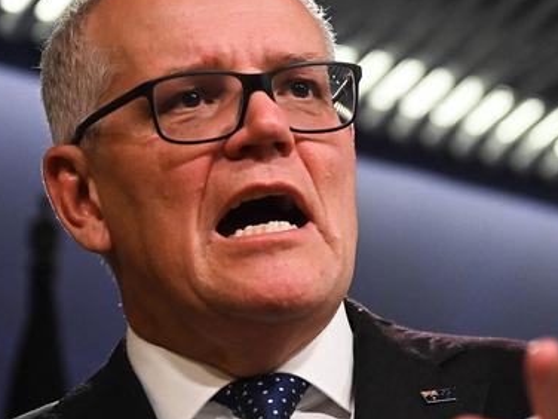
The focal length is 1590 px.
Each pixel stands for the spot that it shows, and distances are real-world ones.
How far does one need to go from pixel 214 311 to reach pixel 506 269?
14.4 feet

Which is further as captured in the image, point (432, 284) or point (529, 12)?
point (432, 284)

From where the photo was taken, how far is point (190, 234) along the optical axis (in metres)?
2.33

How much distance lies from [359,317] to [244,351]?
9.9 inches

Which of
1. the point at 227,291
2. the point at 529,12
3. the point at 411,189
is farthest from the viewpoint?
the point at 411,189

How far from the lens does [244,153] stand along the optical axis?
2316 mm

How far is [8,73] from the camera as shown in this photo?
5.59m

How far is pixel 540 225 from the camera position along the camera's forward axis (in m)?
6.60

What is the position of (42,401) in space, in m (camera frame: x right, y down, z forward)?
(-0.77, 0.63, 5.17)

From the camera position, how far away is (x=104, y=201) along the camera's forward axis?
254 centimetres

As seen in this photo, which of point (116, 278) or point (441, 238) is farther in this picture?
point (441, 238)

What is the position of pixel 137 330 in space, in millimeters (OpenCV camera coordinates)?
(-227, 194, 2543)

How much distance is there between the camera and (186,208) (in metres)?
2.34

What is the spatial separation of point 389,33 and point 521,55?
498 millimetres

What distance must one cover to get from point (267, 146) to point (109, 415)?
50 cm

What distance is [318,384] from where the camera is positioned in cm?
234

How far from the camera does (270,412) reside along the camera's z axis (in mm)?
2276

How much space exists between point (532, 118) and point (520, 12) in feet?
2.41

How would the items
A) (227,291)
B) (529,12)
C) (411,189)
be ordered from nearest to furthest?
(227,291) → (529,12) → (411,189)

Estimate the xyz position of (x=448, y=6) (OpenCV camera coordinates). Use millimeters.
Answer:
(568, -678, 5348)

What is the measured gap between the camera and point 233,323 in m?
2.30

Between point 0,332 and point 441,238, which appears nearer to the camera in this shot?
point 0,332

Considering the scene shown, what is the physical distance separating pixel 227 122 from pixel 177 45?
0.18m
